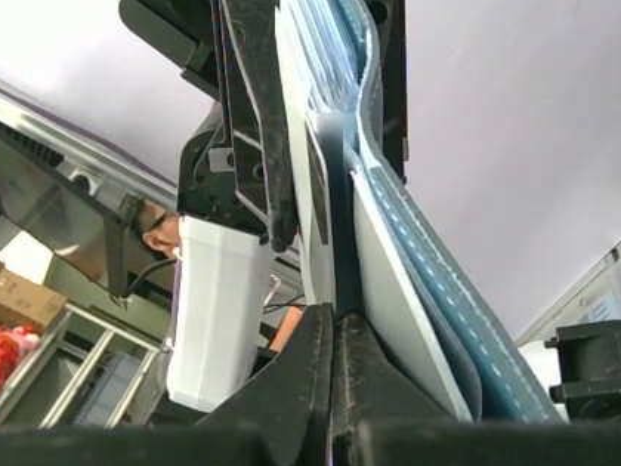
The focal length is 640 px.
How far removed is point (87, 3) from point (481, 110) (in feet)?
1.390

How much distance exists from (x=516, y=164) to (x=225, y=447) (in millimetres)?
693

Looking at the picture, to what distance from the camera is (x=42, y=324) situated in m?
4.113

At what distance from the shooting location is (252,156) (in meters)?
0.241

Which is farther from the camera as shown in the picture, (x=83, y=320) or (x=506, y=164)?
(x=83, y=320)

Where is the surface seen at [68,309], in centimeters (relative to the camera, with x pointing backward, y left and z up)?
(-433.1, 160.3, -51.4)

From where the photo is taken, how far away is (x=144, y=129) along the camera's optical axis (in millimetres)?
754

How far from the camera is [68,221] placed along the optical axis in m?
0.717

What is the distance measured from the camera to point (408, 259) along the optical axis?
0.114m

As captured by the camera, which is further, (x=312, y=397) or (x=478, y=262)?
(x=478, y=262)

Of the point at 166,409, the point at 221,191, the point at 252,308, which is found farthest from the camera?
the point at 166,409

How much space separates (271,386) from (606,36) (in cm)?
61.2

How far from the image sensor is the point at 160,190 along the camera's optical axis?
0.764 m

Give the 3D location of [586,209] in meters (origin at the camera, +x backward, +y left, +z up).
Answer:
(-0.698, -0.308, 0.026)

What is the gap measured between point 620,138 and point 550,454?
695mm

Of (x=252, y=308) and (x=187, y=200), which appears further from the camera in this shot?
(x=252, y=308)

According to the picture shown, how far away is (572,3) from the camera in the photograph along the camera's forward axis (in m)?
0.583

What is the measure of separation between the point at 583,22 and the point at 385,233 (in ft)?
1.860

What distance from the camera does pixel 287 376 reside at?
0.099 metres

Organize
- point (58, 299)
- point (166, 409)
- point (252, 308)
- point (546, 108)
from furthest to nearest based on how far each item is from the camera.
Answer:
1. point (58, 299)
2. point (546, 108)
3. point (166, 409)
4. point (252, 308)

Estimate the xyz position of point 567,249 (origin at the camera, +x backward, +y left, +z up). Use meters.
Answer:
(-0.730, -0.300, -0.019)

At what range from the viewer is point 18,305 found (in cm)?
410.3

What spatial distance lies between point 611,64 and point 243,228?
0.433m
